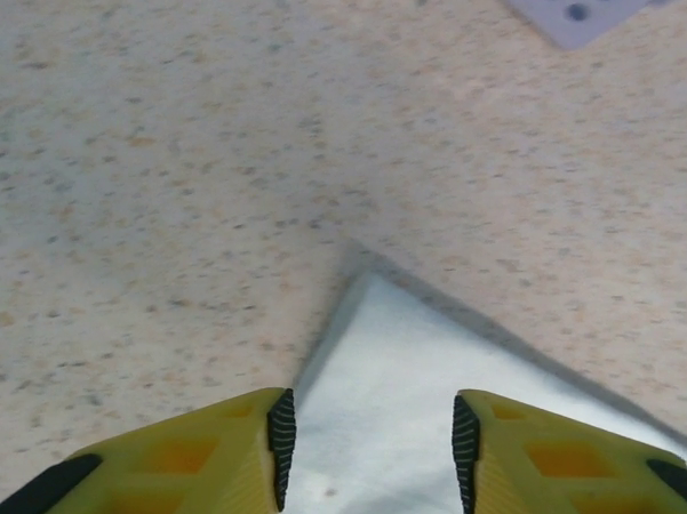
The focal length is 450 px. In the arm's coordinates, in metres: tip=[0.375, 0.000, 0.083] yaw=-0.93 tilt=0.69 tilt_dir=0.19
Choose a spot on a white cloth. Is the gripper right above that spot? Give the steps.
White cloth: at (392, 362)
Going straight down, the gripper lands at: (305, 369)
Offset right in the picture ≈ 0.033 m
Offset up in the picture ≈ 0.001 m
Picture right, in the arm's axes = (cos(yaw), sin(yaw)) = (cos(-0.93), sin(-0.93)) = (0.598, -0.802)
Picture up, in the arm's axes = (-sin(yaw), cos(yaw)) = (0.802, 0.598)
Move = offset right * picture right + offset up * picture up = 0.033 * (0.598, -0.802) + 0.001 * (0.802, 0.598) = (0.021, -0.026) m
Target = tip + move = (0.375, 0.000) + (0.021, -0.026) = (0.396, -0.026) m
Length of the move = sqrt(0.021^2 + (-0.026)^2) = 0.033 m
Lined up (within 0.02 m)? 0.033 >= 0.02, so no
